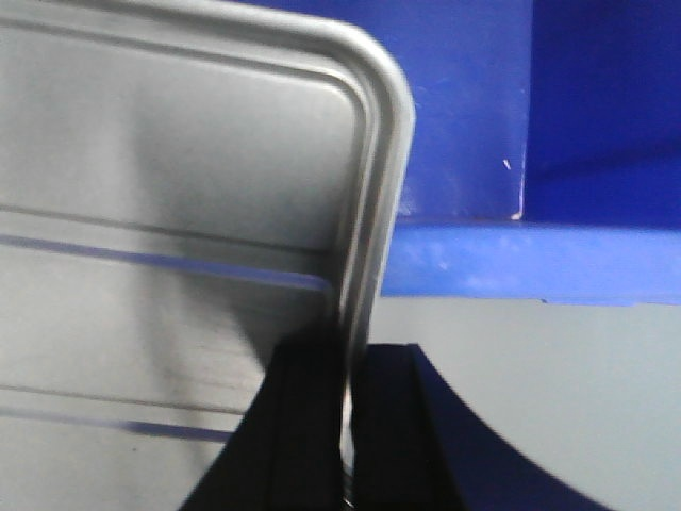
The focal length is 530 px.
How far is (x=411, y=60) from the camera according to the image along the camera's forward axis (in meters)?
0.30

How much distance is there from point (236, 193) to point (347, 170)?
2.4cm

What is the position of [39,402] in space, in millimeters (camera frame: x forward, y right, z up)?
(119, -67, -37)

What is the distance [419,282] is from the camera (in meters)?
0.12

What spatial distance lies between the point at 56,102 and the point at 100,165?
1.4cm

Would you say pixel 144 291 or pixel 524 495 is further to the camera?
pixel 144 291

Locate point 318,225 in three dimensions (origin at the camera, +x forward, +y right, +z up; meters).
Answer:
(0.114, -0.005, 0.003)

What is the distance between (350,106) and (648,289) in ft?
0.26

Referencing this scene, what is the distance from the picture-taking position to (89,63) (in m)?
0.10

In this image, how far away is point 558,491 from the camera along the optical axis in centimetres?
6.4

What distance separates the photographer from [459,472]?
6.6 cm

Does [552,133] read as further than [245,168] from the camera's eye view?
Yes

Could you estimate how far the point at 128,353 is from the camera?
0.378 feet

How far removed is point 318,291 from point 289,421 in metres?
0.04

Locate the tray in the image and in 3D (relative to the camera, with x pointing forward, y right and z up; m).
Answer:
[171, 213], at (0.113, -0.036, 0.005)

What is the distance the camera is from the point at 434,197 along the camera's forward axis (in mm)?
308

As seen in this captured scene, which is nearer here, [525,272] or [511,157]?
[525,272]

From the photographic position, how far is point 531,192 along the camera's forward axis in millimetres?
312
